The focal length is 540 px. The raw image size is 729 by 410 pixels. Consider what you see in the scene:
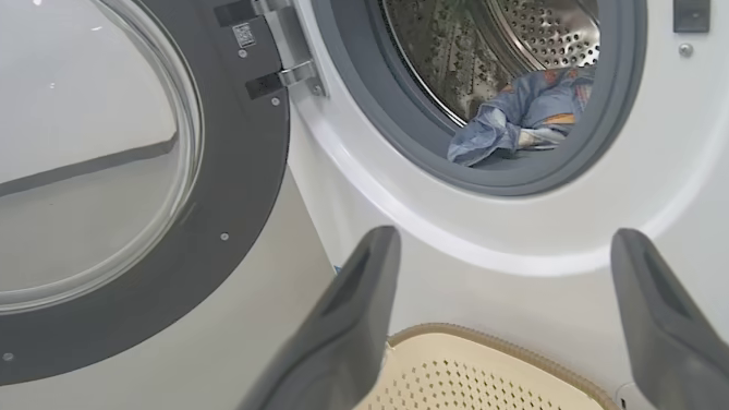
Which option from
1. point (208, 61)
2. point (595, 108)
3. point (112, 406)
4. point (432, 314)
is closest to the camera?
point (595, 108)

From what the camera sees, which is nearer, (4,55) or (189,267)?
(4,55)

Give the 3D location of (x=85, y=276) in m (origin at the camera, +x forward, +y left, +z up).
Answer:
(0.557, 0.252, -0.066)

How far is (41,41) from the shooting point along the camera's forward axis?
19.25 inches

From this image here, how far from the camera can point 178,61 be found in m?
0.537

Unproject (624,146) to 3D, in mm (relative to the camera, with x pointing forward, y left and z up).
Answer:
(380, -197, 45)

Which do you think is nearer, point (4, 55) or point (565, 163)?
point (565, 163)

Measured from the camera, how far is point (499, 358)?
1.855 ft

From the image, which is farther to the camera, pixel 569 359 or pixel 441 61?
pixel 441 61

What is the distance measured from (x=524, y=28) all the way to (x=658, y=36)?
1.676 ft

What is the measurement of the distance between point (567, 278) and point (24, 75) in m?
0.484

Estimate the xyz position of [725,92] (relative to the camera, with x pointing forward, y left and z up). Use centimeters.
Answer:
(30.1, -22.8, 7.3)

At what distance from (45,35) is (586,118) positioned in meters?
0.439

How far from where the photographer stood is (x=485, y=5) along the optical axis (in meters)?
0.828

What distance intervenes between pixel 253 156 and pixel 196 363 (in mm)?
478

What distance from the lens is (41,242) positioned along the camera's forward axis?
20.93 inches

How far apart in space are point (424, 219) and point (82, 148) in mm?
323

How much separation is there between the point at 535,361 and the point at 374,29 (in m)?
0.392

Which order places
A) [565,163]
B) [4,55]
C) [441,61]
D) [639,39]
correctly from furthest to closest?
[441,61] > [4,55] > [565,163] > [639,39]

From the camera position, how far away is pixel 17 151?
0.504m

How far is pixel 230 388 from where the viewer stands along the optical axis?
852mm

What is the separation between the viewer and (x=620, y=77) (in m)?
0.351

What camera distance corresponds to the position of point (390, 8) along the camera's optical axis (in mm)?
608
